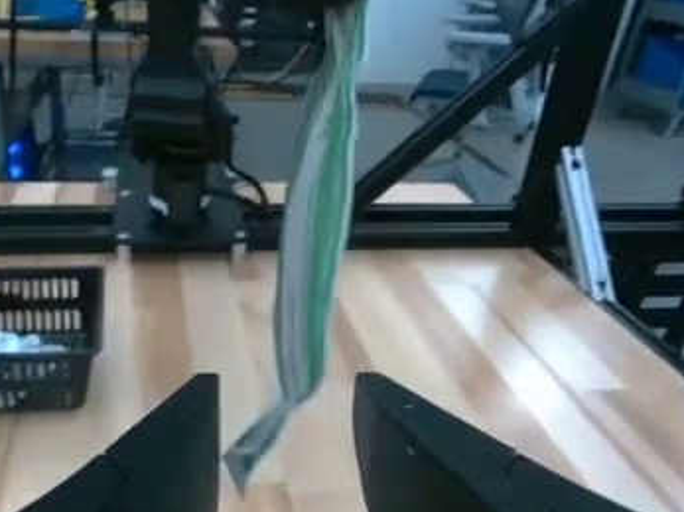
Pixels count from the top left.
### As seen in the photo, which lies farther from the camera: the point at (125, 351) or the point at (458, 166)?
point at (458, 166)

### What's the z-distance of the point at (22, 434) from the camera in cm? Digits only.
35.2

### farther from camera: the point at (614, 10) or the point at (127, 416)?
point at (614, 10)

